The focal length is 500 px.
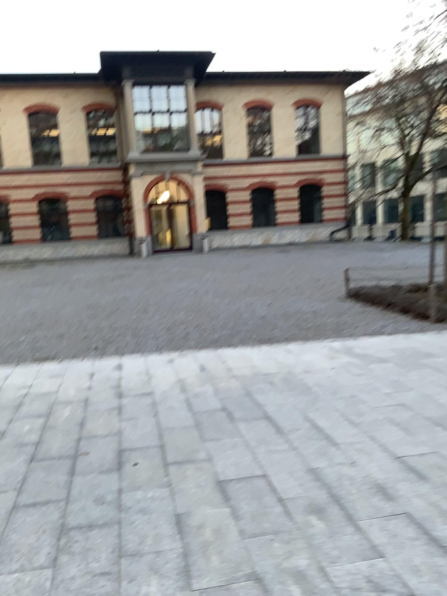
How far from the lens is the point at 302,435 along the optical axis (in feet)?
11.8

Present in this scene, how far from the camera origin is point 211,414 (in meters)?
4.05

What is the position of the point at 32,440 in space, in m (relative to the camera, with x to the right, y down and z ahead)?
(-1.42, 1.11, 3.70)

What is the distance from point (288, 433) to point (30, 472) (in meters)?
1.78

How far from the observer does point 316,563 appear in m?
2.24

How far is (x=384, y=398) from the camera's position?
431cm

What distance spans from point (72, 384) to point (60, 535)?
2.57 meters

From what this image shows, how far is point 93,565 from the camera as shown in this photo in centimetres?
226

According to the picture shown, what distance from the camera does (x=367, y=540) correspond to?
7.82ft

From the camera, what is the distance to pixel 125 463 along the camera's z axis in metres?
3.24

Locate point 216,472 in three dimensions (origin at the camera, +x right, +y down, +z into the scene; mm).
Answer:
(-37, 1124, 3080)

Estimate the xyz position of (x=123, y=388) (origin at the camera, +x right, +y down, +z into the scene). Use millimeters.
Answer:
(-950, 932, 4754)

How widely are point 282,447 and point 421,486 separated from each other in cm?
93

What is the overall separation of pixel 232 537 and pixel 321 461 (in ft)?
3.13

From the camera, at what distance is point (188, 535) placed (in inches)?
97.2

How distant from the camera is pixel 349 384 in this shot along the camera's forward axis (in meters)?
4.73
